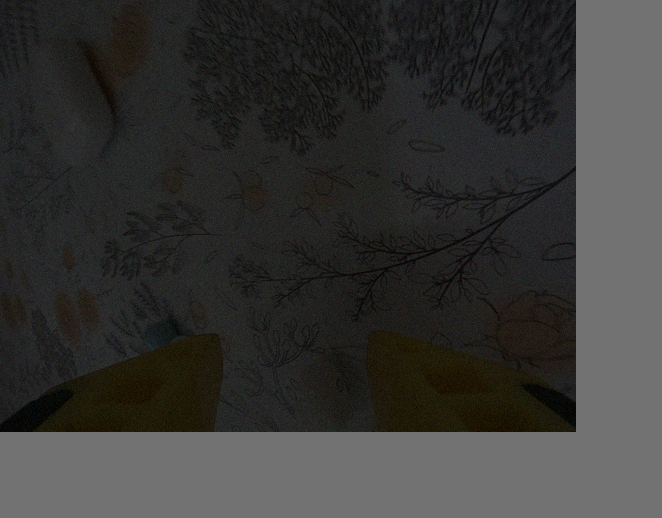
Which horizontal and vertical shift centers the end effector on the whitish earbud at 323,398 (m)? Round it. right 0.01 and down 0.03
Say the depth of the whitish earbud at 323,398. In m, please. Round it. 0.11
